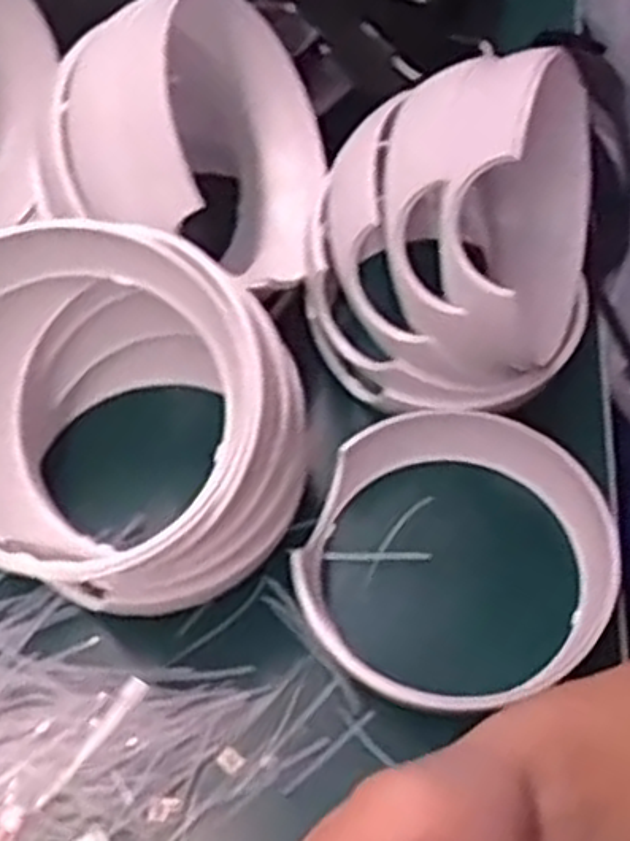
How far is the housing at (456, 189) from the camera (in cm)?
40.6
